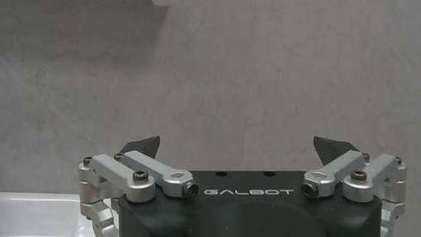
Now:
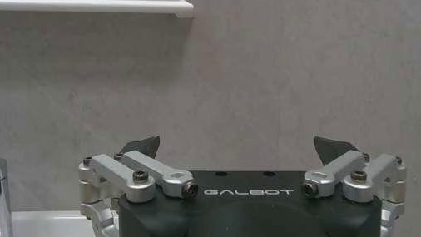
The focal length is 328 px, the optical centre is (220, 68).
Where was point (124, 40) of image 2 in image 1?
[97, 23]
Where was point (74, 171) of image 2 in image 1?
[36, 152]
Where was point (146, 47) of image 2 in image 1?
[120, 32]
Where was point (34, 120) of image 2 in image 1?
out of view
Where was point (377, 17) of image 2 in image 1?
[344, 20]
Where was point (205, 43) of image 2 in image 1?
[178, 32]
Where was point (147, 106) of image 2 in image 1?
[116, 90]
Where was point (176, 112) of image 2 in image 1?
[145, 99]
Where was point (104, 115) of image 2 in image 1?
[71, 97]
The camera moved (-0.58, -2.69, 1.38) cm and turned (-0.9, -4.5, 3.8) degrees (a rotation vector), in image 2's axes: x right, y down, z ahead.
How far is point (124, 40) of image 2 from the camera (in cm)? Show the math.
In image 1: (97, 23)
Lens distortion: small
Corrected for the turn = (97, 23) rotated by (0.9, 4.5, -3.8) degrees = (123, 26)
Shift in y = 26 - 40 = -14 px
Pixels from centre = 26 - 68 = -42 px
Depth = (focal length * move down - pixels from centre * move ahead) / shift = (328 * (-2.69) - (-42) * 1.38) / (-14) = (-882.32 - (-57.96)) / (-14) = -824.36 / (-14) = 58.9 cm
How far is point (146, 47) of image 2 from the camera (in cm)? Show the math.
In image 1: (120, 32)
Lens distortion: small
Corrected for the turn = (120, 32) rotated by (0.9, 4.5, -3.8) degrees = (145, 33)
Shift in y = 33 - 47 = -14 px
Pixels from centre = 33 - 68 = -35 px
Depth = (focal length * move down - pixels from centre * move ahead) / shift = (328 * (-2.69) - (-35) * 1.38) / (-14) = (-882.32 - (-48.3)) / (-14) = -834.02 / (-14) = 59.6 cm
